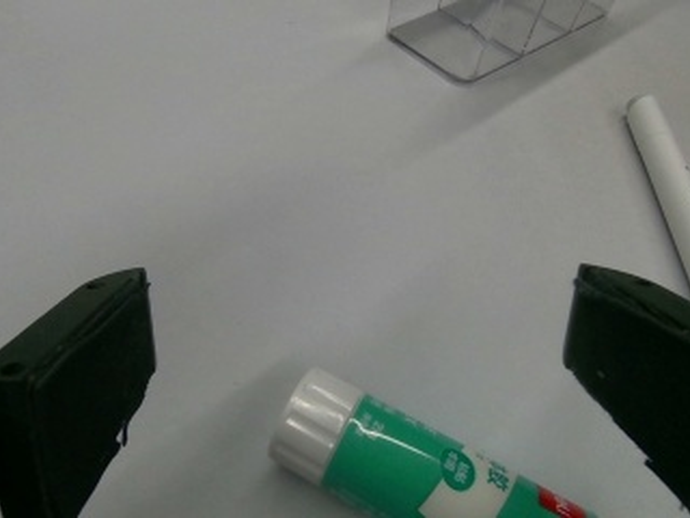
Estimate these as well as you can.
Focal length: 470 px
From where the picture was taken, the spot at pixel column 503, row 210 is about 18.6 centimetres away.
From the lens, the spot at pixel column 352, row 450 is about 10.7 centimetres away.
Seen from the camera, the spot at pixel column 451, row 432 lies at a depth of 13.5 centimetres.
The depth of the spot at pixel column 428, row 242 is 17.4 centimetres.
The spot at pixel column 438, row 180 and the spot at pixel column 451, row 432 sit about 10.0 centimetres from each other.
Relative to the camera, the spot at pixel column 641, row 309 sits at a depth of 7.8 centimetres.
